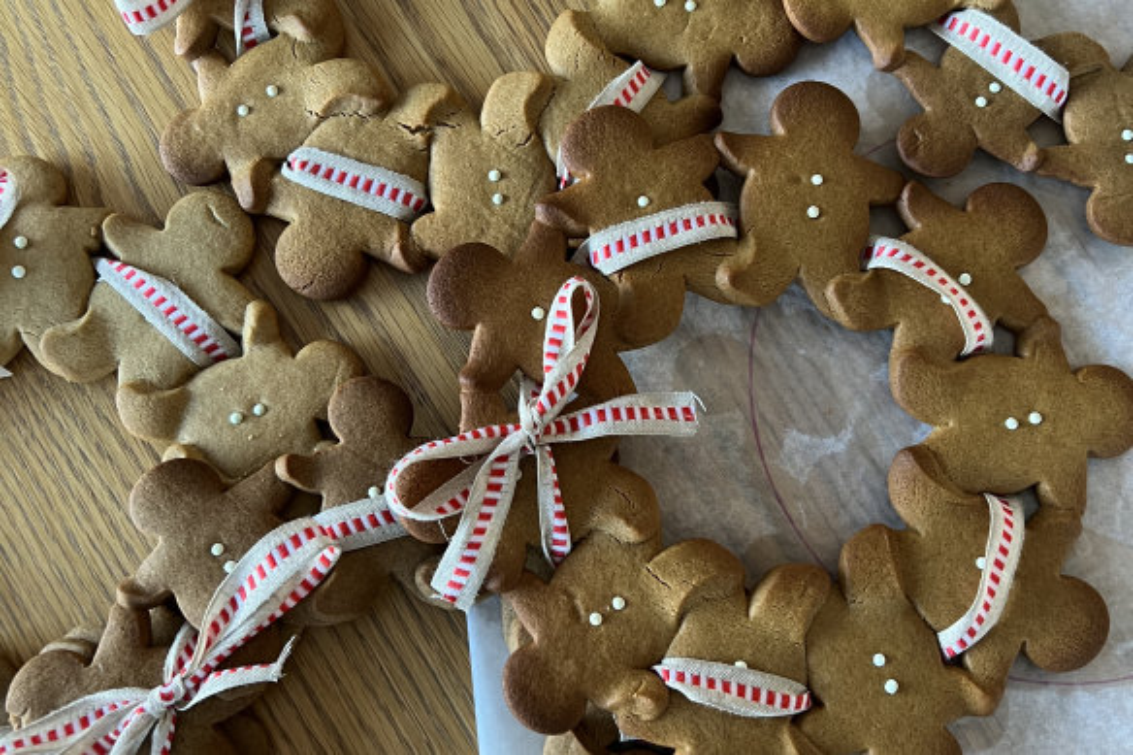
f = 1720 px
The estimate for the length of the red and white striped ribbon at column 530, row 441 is 10.8 cm.
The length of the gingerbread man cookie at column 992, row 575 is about 9.1 cm.
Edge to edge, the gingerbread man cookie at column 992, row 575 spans 5.7 cm.
